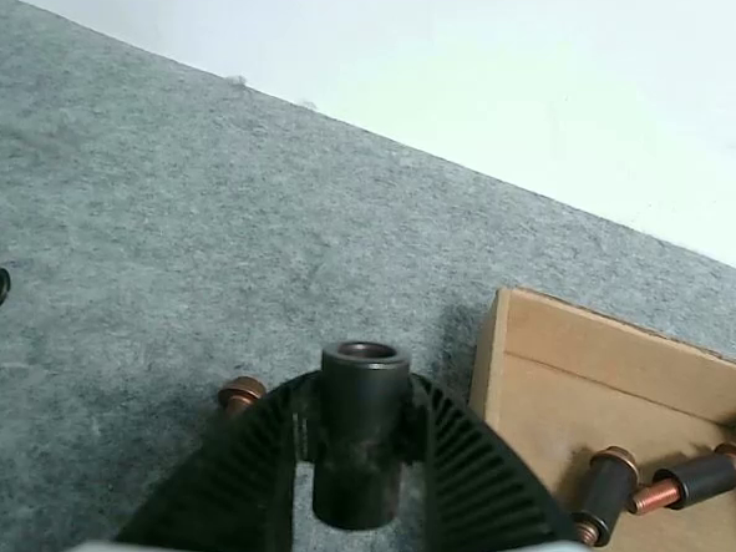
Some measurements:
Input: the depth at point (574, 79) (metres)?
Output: The camera is 0.397 m from point (574, 79).
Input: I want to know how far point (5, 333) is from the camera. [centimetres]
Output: The camera is 24.1 cm from point (5, 333).
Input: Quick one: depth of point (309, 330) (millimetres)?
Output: Estimated at 279 mm.
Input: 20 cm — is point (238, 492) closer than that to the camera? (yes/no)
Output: yes
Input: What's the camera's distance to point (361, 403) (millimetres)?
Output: Depth: 115 mm.
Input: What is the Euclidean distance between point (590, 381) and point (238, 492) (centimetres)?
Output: 24.8 cm
